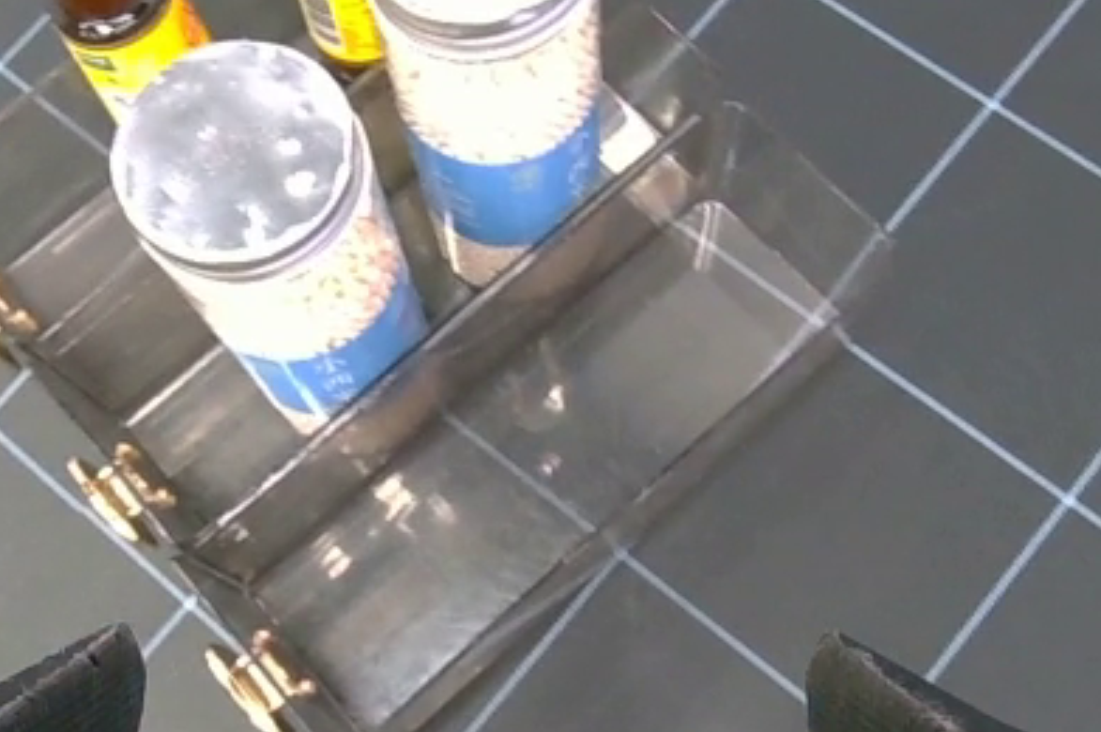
- Given the rack seen at (378, 553) and the jar seen at (246, 187), return the one closer to the camera.
- The jar.
- What's the actual width across the jar seen at (246, 187), in centimeters?
- 5.5 centimetres.
